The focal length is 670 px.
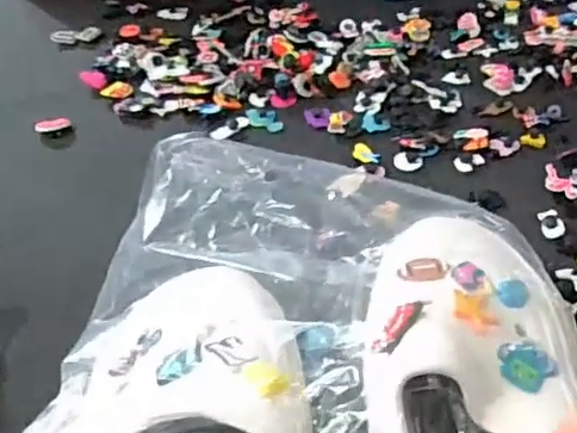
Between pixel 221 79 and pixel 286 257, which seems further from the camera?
pixel 221 79

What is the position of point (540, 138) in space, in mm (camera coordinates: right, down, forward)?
(227, -69, 574)

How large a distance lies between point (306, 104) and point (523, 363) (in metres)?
0.40

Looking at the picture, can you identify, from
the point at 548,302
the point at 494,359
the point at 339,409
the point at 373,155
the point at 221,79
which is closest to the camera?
the point at 339,409

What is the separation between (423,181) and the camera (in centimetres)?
55.3

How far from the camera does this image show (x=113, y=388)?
0.31m

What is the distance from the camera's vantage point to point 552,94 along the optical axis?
2.071 ft

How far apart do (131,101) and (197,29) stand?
0.15 meters

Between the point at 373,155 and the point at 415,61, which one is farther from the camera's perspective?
the point at 415,61

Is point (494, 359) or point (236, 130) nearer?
point (494, 359)

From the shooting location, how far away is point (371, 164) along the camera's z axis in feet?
1.86

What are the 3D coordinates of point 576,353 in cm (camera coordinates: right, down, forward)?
(14.8, 7.1, 33.3)

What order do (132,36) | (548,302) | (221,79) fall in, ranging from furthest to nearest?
(132,36) → (221,79) → (548,302)

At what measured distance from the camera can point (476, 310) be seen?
323mm

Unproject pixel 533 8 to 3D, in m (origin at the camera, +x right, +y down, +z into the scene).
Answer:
(0.296, -0.251, 0.763)

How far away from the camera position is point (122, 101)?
0.68m

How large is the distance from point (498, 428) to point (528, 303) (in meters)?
0.08

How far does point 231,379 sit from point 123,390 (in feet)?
0.15

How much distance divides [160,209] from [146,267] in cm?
3.8

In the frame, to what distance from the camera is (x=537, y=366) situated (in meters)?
0.31

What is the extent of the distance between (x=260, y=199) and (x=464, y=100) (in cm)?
31.6

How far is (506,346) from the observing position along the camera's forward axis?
1.035ft

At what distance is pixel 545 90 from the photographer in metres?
0.64
